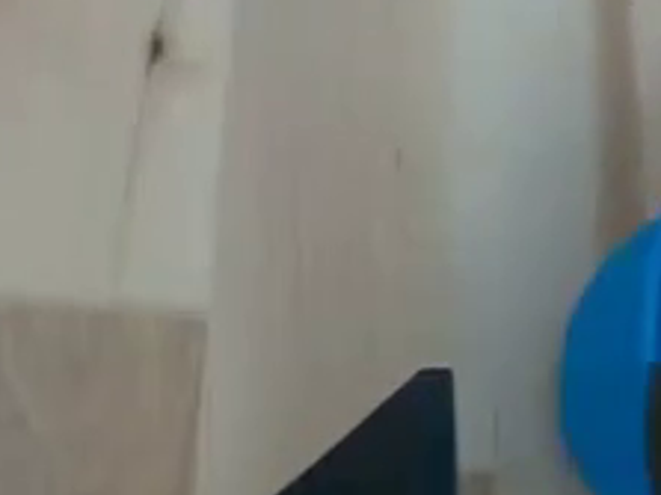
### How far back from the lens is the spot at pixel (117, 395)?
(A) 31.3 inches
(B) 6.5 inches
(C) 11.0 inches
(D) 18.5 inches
(B)

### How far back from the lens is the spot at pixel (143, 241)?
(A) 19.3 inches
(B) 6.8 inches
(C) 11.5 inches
(B)

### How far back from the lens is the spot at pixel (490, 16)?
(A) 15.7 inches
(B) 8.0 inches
(B)

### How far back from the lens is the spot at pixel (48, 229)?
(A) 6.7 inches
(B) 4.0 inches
(A)

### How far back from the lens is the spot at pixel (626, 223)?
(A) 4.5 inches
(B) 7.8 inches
(B)

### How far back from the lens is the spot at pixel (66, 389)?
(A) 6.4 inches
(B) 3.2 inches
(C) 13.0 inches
(A)

